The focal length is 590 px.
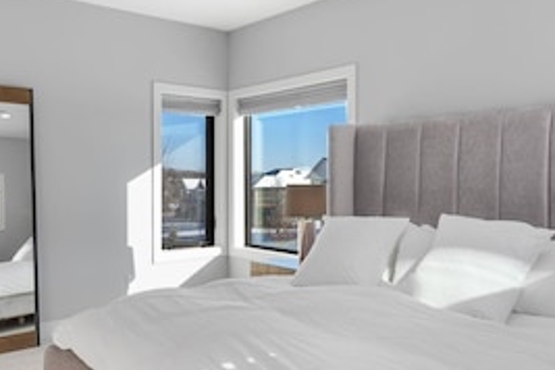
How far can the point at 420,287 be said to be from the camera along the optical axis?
9.46ft

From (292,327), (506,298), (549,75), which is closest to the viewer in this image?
(292,327)

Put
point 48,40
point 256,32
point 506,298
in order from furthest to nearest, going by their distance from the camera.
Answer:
point 256,32 > point 48,40 > point 506,298

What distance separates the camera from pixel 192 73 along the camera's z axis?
5384 mm

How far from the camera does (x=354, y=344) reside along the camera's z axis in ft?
6.91

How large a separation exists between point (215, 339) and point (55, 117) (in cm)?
309

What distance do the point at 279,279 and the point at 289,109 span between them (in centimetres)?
197

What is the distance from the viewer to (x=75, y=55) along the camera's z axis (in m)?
4.68

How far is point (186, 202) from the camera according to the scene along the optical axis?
5.54 m

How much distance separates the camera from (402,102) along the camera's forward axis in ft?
13.6

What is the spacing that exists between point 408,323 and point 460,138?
5.08ft

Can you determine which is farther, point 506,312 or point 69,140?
point 69,140

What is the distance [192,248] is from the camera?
18.0 ft

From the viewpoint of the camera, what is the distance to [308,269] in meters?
3.40

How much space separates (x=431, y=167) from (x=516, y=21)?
0.95 metres

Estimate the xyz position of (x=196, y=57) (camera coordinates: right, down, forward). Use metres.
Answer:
(-0.75, -1.15, 5.43)

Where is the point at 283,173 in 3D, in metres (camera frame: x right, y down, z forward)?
(0.04, -0.09, 5.37)

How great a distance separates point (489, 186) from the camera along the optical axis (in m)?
3.41

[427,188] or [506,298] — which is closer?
[506,298]

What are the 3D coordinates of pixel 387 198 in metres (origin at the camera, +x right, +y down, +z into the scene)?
(0.71, 0.10, 3.95)

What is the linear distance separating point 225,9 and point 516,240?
3127 millimetres

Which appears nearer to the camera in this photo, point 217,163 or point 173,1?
point 173,1

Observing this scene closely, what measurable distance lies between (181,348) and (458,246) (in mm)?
1531
